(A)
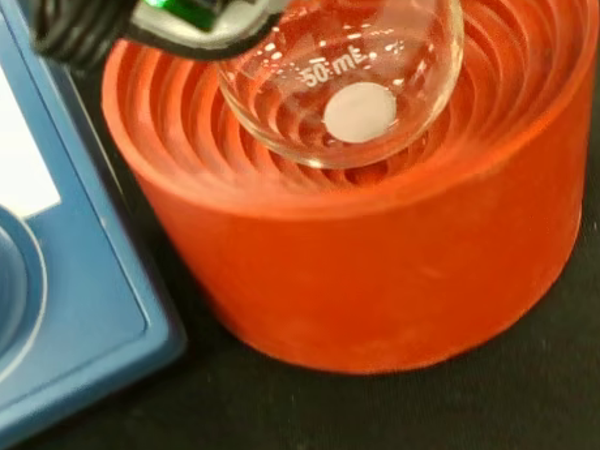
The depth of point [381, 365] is 16 cm.
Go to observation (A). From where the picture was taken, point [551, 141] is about 13 cm away.
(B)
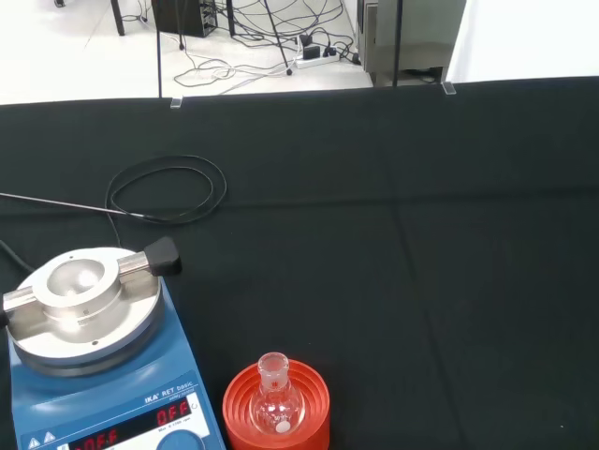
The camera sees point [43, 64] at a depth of 269 cm.
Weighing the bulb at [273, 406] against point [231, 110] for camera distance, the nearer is the bulb at [273, 406].
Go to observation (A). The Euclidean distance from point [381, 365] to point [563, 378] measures 4 cm.
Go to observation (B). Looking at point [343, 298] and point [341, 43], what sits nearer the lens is point [343, 298].
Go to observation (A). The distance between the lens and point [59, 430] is 17 cm.
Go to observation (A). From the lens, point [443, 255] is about 14 cm away.
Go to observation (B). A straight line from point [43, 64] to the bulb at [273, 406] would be 266 cm long.
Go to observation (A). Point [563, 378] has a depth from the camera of 16 cm.
